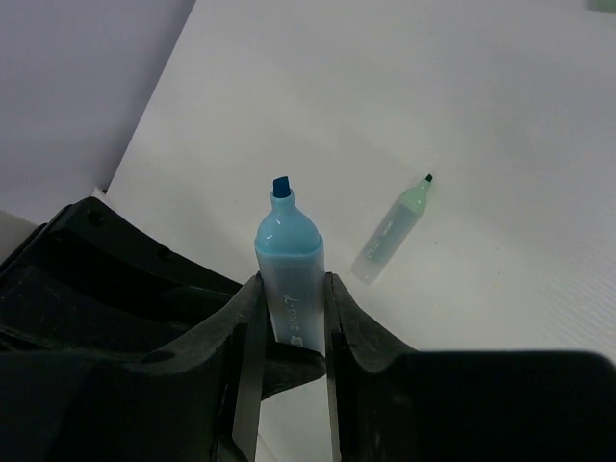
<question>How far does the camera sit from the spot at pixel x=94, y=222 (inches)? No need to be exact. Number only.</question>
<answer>6</answer>
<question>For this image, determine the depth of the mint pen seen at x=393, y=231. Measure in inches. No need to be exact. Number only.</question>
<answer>12</answer>
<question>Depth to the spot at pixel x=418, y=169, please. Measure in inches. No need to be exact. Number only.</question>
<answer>12</answer>
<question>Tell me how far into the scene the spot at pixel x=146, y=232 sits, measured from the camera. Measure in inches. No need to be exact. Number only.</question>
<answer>21</answer>
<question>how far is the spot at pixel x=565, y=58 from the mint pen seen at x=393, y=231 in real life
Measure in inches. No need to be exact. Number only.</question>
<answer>7</answer>
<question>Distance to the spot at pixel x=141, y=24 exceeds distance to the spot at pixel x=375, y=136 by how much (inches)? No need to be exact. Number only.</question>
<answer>7</answer>
